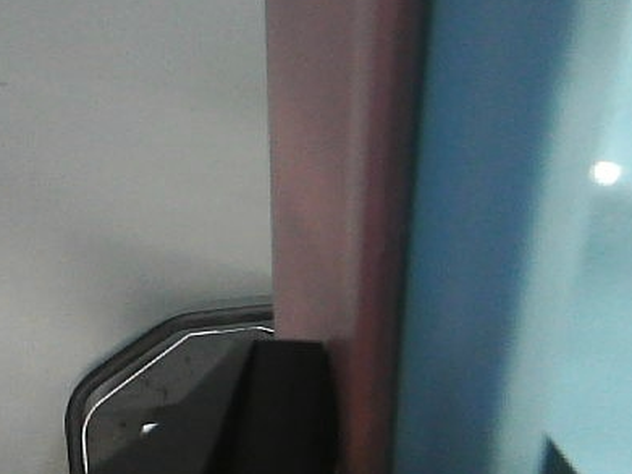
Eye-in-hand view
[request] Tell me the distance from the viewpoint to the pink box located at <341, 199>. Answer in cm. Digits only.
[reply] 9.1
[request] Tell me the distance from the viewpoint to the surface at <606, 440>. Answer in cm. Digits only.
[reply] 18.2
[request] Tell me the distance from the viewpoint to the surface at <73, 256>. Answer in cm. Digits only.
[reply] 90.8
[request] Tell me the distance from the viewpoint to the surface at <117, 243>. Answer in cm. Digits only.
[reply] 91.4
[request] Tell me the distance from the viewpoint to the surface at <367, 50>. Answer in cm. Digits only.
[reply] 7.9
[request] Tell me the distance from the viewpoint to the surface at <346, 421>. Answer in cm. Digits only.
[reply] 9.5
